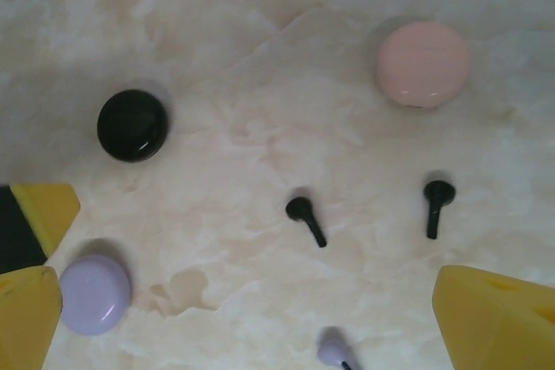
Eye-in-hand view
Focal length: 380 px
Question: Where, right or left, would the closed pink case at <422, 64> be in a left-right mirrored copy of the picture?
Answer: left

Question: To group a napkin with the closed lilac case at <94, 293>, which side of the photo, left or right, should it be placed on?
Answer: left

